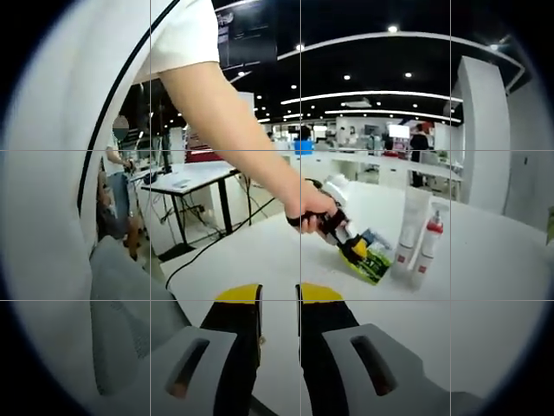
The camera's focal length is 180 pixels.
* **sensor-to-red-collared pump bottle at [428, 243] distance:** 24.5 cm
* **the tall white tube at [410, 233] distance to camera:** 28.2 cm
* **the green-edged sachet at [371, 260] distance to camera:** 35.3 cm
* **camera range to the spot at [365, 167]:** 464.1 cm
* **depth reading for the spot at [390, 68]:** 243.6 cm
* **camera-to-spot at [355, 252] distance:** 35.0 cm
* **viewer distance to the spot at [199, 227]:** 216.0 cm
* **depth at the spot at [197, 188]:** 46.6 cm
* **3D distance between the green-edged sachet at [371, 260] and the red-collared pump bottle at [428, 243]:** 13.8 cm
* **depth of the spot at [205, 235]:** 200.8 cm
